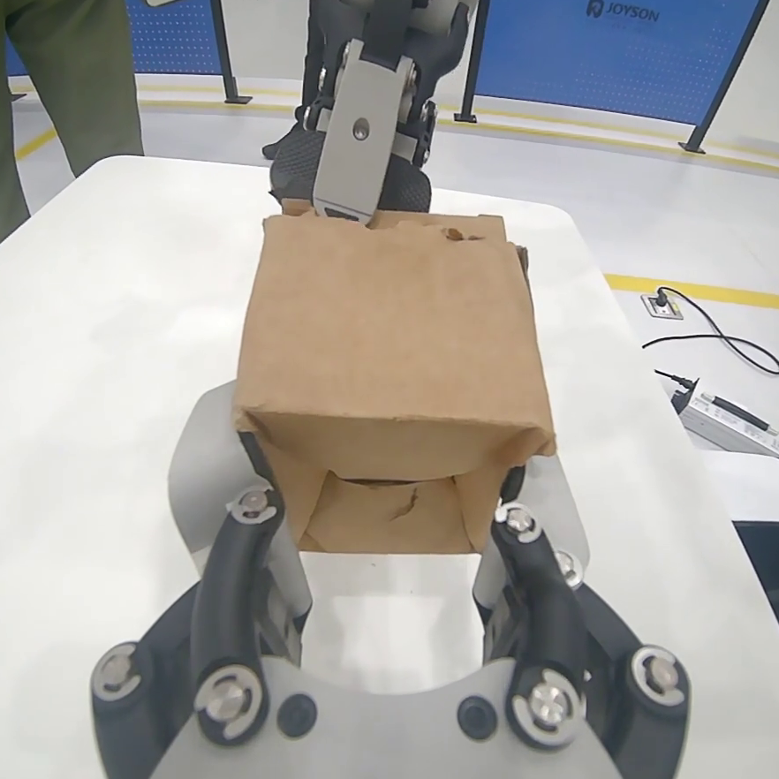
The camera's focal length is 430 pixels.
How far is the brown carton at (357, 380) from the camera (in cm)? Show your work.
Actual size ~ 7.6 cm
Opposite edges: (238, 372), (546, 393)
Size in the image = sqrt((546 - 238)**2 + (393 - 372)**2) = 309 px
Depth = focal length * actual size / size in the image = 430 * 7.6 / 309 = 10.6 cm
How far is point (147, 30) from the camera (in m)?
2.256
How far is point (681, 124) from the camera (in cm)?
253.3
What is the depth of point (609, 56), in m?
2.288
